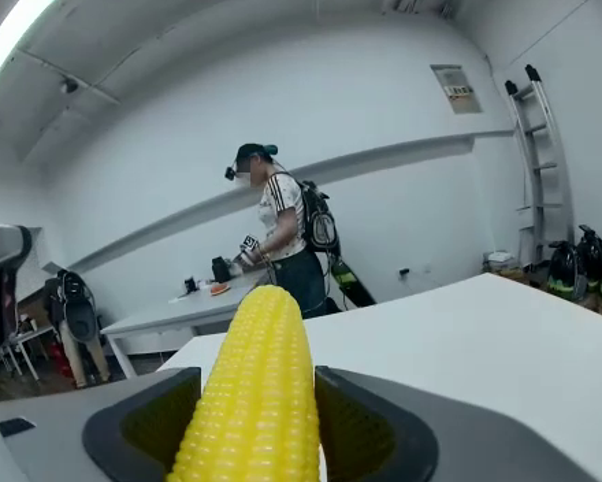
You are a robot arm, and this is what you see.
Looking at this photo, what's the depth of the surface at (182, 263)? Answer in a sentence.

It's about 5.9 feet away.

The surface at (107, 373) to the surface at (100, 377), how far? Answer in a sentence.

The distance is about 0.4 feet.

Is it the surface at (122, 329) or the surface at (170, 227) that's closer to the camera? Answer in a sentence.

The nearer one is the surface at (122, 329).

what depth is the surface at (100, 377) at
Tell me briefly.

Estimated at 4.1 feet.

